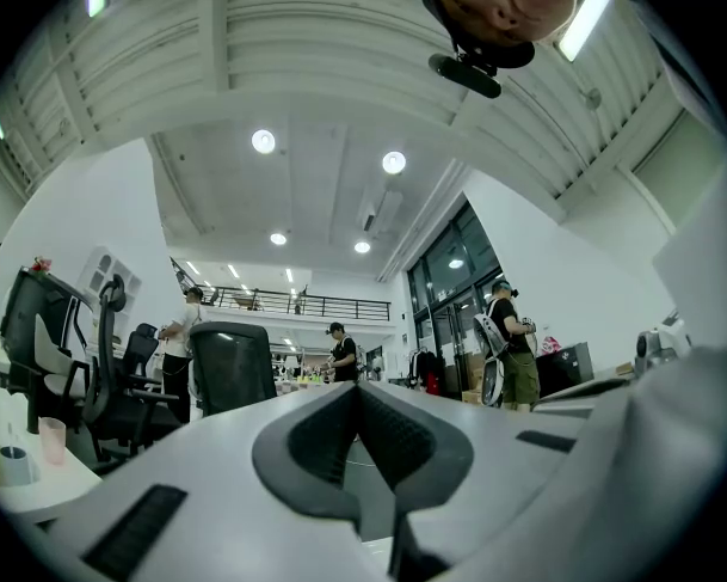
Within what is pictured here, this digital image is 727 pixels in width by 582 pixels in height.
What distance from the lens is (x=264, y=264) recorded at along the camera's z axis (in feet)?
21.796

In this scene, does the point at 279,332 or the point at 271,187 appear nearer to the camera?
the point at 271,187

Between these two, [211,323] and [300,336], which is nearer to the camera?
[211,323]

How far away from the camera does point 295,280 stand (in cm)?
737.0

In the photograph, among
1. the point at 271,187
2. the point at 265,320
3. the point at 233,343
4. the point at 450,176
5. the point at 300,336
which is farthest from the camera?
the point at 300,336

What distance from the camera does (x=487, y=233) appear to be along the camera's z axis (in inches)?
118.76

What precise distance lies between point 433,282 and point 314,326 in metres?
4.141

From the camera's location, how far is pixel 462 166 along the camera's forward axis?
340.1 cm

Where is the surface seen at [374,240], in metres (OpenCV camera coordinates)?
(0.403, -1.861, 6.575)

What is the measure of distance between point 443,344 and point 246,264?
745.5cm

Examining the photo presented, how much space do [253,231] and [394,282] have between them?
18.531ft

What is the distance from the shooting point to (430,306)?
199.23 inches

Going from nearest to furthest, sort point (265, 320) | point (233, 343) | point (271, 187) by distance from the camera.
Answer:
point (233, 343) → point (271, 187) → point (265, 320)

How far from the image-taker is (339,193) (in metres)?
4.976

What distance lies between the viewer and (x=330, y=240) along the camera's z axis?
21.689 feet

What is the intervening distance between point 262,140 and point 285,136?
0.823 meters

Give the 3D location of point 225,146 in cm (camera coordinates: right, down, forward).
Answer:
(-342.4, -368.5, 311.9)

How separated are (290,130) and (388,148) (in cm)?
241.4

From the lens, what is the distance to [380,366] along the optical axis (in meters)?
6.248

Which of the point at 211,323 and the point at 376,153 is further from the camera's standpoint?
the point at 376,153

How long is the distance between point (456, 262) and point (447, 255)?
460 millimetres

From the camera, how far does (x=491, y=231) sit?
9.615 feet

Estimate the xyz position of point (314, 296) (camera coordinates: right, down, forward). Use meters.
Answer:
(-1.811, 0.220, 6.535)
